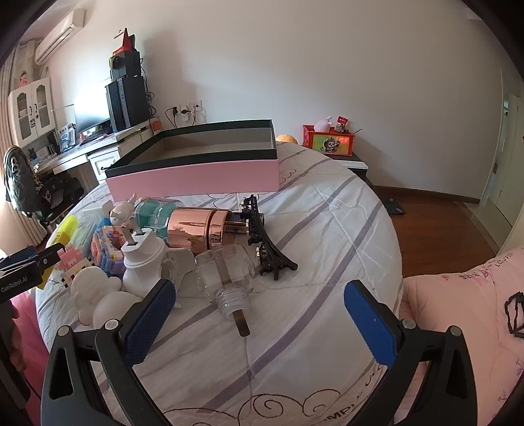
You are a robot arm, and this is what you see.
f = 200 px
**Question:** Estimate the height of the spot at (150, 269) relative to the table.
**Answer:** 3 centimetres.

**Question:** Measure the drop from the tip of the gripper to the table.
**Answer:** 3 centimetres.

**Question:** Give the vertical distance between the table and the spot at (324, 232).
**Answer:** 0 centimetres.

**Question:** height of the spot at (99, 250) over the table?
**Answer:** 3 centimetres.

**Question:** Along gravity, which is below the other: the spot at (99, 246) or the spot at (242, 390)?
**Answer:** The spot at (242, 390).

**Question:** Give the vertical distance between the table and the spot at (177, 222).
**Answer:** 3 centimetres.

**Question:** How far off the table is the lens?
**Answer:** 14 centimetres.

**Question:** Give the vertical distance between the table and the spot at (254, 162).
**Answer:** 4 centimetres.

